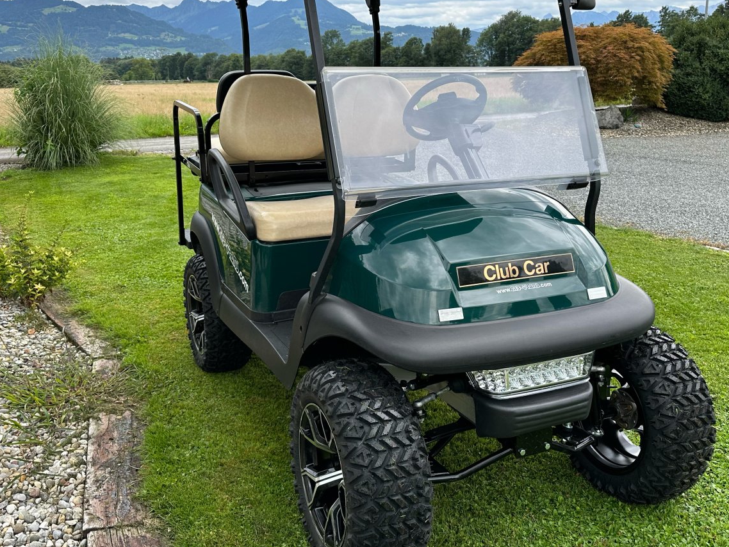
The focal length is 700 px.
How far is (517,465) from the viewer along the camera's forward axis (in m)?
2.86

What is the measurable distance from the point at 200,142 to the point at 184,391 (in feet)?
4.18

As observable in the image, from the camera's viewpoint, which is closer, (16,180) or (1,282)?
(1,282)

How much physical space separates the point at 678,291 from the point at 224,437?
3.45 m

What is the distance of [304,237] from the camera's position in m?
2.80

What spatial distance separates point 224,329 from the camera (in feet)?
11.8

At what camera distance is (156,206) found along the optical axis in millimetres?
8441

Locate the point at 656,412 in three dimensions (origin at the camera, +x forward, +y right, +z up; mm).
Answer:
(2297, 952, -450)

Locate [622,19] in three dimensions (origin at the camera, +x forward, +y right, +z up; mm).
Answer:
(22051, 8264, 8128)

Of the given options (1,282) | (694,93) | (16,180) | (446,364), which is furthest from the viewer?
(694,93)

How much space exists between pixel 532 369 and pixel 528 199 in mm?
601

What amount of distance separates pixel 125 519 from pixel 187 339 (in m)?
1.83

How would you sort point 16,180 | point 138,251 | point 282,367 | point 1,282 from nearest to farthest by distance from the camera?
point 282,367 → point 1,282 → point 138,251 → point 16,180

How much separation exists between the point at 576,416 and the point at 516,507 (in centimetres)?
66

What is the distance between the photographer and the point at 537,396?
6.77 feet

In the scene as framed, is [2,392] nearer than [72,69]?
Yes

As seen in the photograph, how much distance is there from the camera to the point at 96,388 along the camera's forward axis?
3.44 metres

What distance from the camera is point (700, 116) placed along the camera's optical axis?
53.0 feet

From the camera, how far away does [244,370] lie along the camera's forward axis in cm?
382

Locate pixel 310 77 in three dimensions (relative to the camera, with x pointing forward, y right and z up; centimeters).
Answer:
(257, -20, 73)

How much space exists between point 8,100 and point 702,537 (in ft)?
41.1

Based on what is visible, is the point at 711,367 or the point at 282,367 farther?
the point at 711,367

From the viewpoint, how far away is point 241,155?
3.45 meters
